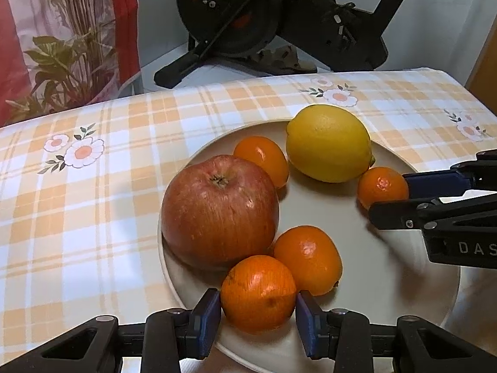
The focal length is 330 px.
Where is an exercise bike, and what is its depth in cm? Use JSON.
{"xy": [232, 2], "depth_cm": 99.9}
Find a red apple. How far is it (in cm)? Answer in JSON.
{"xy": [220, 210], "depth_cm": 15.6}
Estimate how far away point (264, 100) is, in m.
0.318
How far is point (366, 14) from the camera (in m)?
0.834
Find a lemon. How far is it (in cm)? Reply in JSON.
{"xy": [329, 146], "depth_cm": 21.0}
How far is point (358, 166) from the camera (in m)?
0.219
